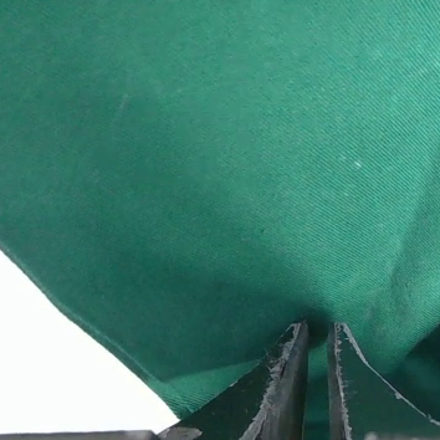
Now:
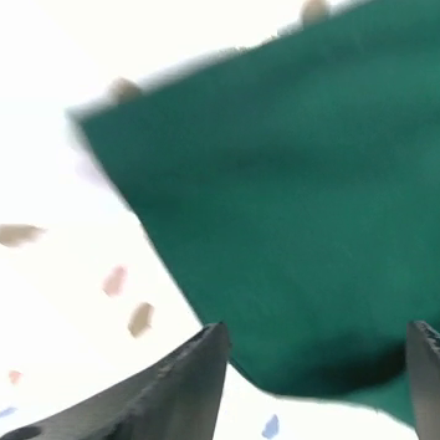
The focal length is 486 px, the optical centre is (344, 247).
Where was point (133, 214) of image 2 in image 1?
out of view
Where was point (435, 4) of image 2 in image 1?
out of view
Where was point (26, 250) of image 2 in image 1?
out of view
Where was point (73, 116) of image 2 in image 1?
out of view
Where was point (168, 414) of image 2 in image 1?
on the gripper
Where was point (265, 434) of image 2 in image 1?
out of view
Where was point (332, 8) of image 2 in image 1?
out of view
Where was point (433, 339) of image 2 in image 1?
on the gripper
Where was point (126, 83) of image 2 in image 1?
out of view
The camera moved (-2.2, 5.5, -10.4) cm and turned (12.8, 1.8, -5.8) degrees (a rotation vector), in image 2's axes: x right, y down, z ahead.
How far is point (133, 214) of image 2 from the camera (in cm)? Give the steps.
Match in image 1: out of view, so can't triangulate
Depth ≈ 19.4 cm
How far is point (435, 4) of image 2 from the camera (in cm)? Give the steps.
Match in image 1: out of view, so can't triangulate
Depth ≈ 20.9 cm
